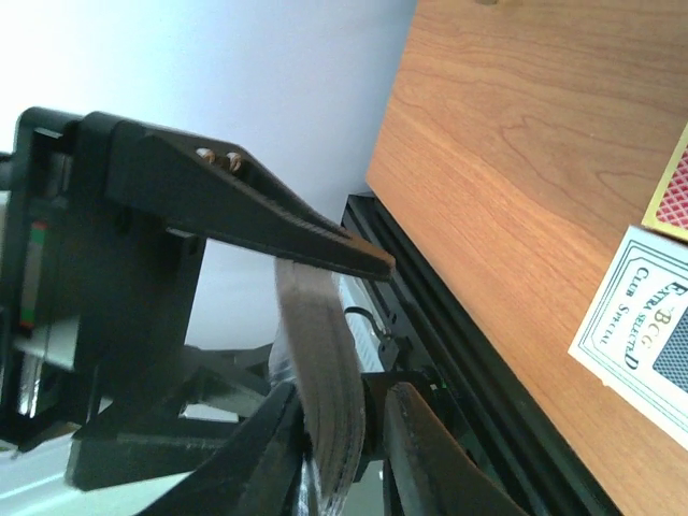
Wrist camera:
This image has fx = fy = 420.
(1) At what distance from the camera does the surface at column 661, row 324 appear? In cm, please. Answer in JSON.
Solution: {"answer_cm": 15.8}
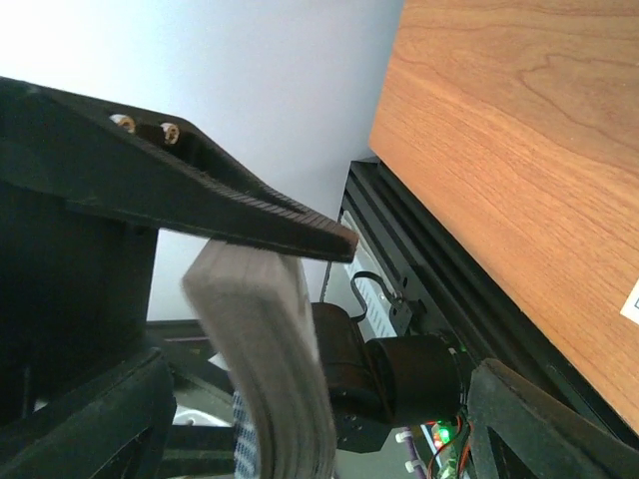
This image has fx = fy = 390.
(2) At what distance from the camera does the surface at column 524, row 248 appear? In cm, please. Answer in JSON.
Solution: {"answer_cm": 23.3}
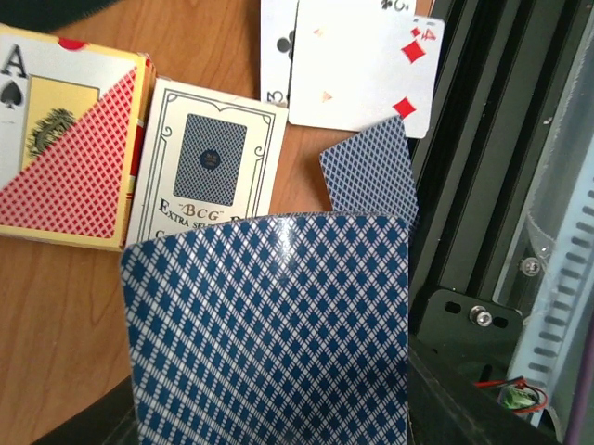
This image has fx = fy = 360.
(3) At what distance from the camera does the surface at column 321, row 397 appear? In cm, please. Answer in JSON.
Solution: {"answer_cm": 7.0}
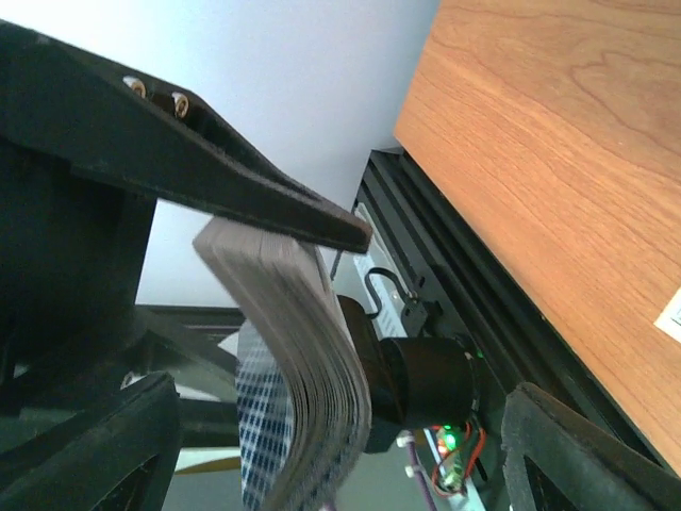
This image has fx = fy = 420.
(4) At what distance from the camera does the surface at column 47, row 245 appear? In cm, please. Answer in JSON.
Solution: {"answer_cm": 9.6}
